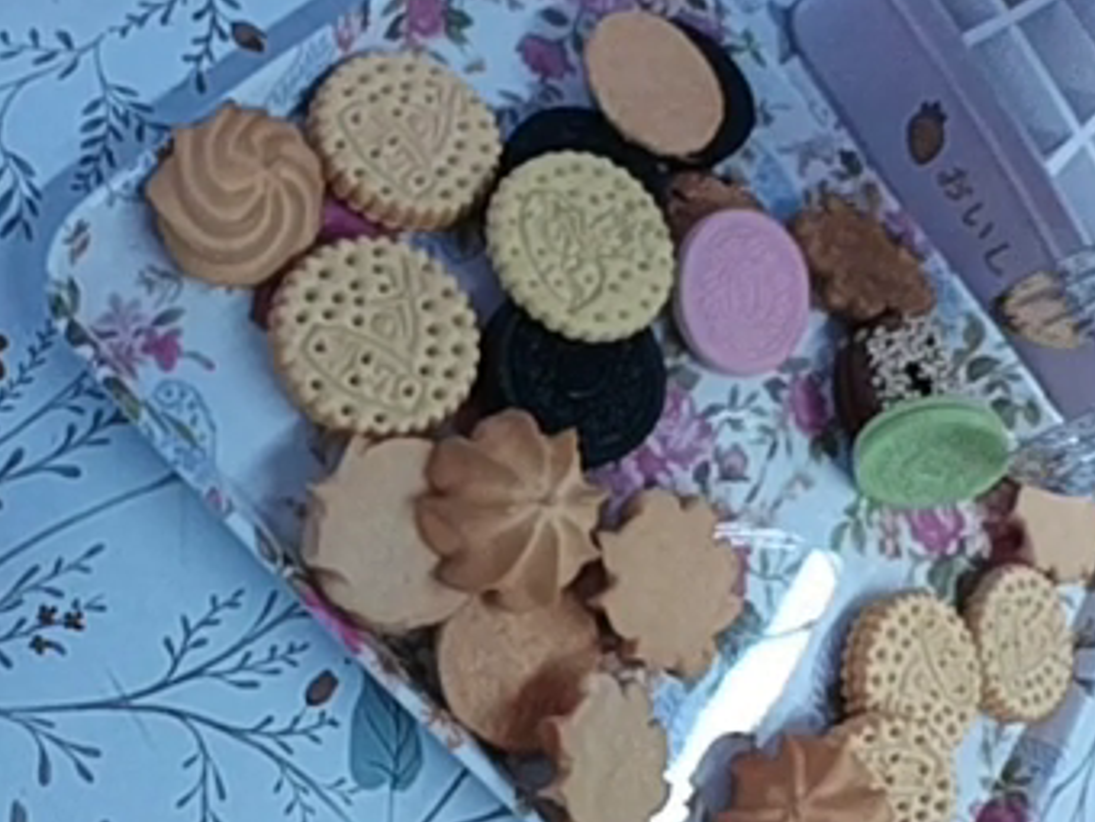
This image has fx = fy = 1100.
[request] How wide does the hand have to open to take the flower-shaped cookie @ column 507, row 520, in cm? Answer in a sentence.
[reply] In reality, the flower-shaped cookie @ column 507, row 520 is 3.6 centimetres wide.
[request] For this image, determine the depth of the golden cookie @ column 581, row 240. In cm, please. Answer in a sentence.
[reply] Looking through the camera, the golden cookie @ column 581, row 240 is about 25.4 centimetres away.
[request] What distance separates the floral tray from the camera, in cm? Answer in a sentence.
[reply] Along the camera's viewing axis, the floral tray is 29.2 centimetres out.
